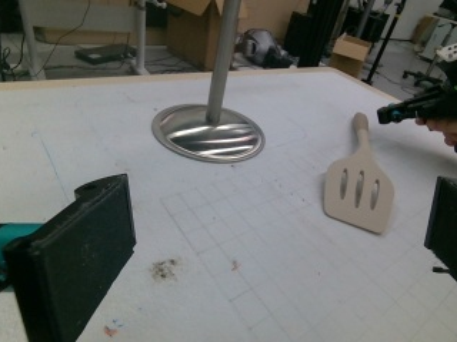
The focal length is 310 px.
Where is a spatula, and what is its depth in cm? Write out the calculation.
Location: (359, 187)
Edges: (335, 161), (389, 179)
Span in pixels = sqrt((389 - 335)^2 + (179 - 161)^2) = 57 px
True span: about 6.7 cm
Depth = focal length * true span / span in pixels = 310 * 6.7 / 57 = 36.4 cm
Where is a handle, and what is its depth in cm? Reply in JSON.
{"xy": [360, 120], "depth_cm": 52.8}
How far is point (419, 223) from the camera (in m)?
0.35
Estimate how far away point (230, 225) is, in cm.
28.7
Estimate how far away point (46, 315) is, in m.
0.06
